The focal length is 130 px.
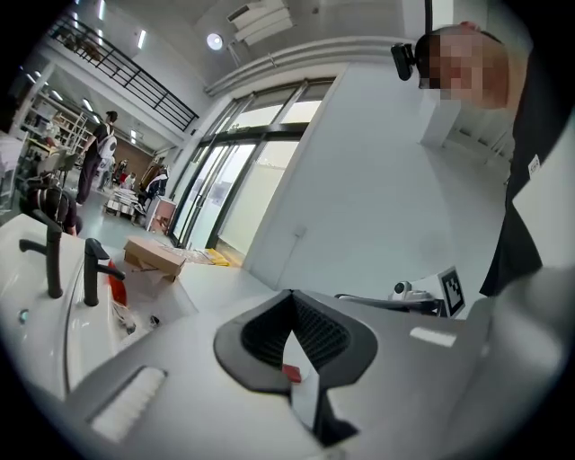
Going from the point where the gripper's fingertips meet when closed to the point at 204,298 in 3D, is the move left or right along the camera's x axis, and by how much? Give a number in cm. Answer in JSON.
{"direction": "left", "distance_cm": 37.8}

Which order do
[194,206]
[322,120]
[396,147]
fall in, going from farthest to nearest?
[194,206]
[322,120]
[396,147]

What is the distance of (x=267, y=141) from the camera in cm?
199.8

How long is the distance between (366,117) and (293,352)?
6.377ft

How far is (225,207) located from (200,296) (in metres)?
1.605

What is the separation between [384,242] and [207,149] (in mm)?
3675

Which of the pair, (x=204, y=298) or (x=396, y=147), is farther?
(x=396, y=147)

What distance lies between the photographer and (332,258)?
91.6cm

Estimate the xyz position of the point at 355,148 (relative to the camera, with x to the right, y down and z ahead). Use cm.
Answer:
(59.0, -70.3, 105.0)

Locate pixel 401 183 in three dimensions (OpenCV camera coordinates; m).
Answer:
(0.854, -0.332, 0.841)

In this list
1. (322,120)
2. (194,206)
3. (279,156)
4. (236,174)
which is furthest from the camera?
(194,206)

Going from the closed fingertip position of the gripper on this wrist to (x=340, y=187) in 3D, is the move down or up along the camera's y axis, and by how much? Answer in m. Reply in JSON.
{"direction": "up", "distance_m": 0.370}

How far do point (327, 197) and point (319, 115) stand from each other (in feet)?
3.595

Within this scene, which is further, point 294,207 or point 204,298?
point 294,207

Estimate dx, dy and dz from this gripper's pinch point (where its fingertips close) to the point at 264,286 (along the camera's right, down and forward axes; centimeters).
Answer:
(-19.6, 39.6, 86.1)

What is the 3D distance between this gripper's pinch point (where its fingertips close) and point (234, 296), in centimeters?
68.4

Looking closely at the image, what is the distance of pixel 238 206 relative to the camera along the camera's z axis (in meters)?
1.864

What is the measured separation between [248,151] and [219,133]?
4.598 feet

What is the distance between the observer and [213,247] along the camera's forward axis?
6.038ft

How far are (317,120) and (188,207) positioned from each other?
2791 millimetres

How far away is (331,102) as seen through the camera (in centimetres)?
131.0

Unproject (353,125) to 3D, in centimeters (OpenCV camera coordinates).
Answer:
(65.1, -103.5, 111.5)

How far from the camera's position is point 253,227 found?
164.4 centimetres

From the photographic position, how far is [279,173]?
1.716m

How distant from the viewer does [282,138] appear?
6.139 ft

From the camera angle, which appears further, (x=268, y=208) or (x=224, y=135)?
(x=224, y=135)

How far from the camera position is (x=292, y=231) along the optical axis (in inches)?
42.58
